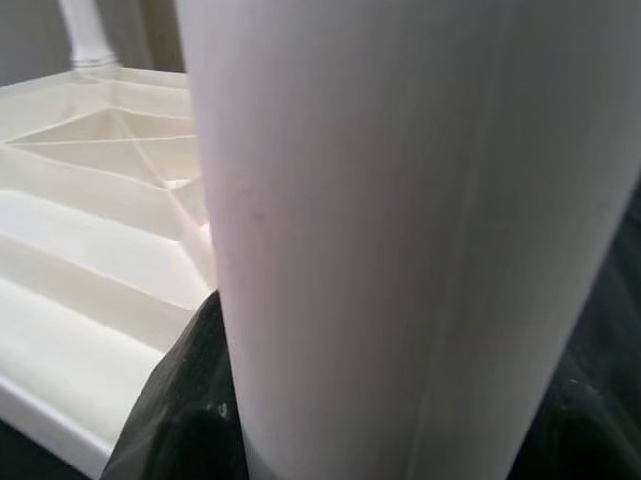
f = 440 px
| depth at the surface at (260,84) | 4.7 cm |
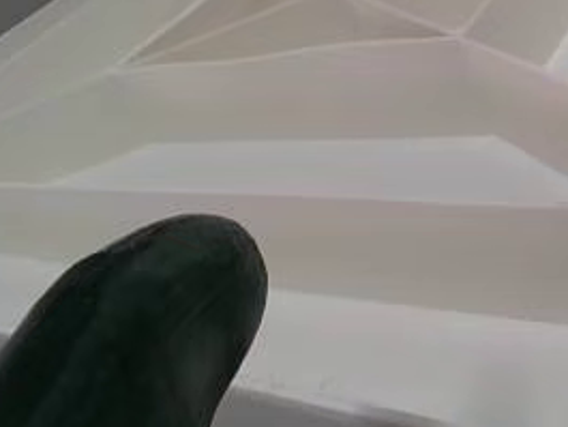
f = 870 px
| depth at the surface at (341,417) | 13.5 cm |
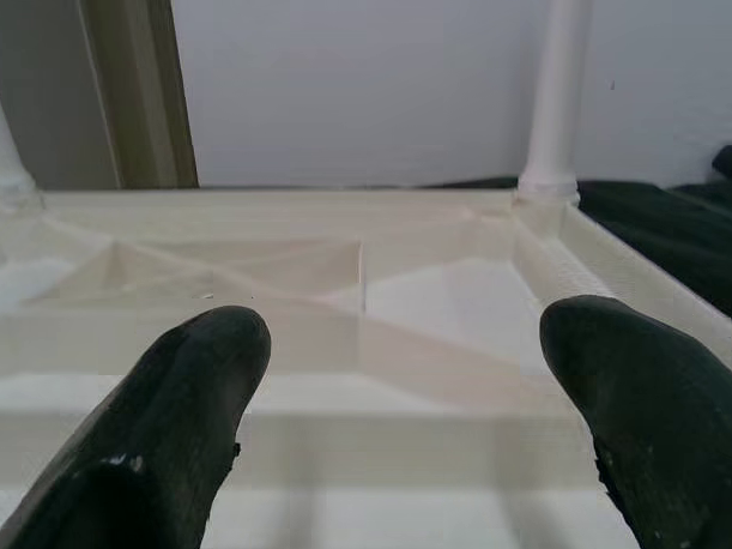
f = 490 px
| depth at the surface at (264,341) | 10.0 cm |
